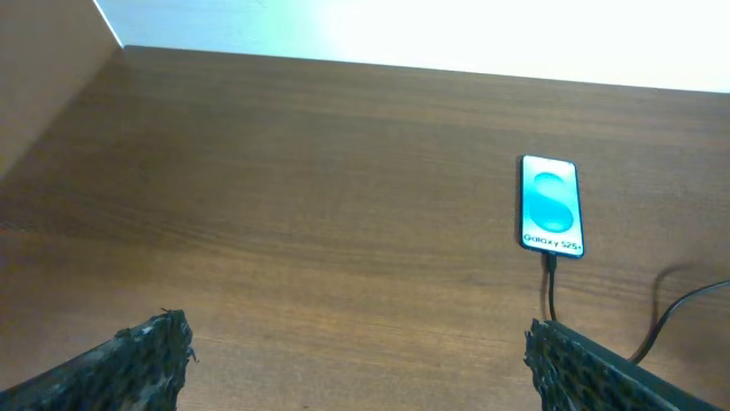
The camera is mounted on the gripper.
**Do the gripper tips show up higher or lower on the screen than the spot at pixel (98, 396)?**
Higher

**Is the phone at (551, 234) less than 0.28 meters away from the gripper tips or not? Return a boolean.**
False

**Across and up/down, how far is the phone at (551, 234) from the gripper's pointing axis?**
Right 0.234 meters, down 0.165 meters

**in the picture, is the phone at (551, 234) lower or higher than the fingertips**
Higher

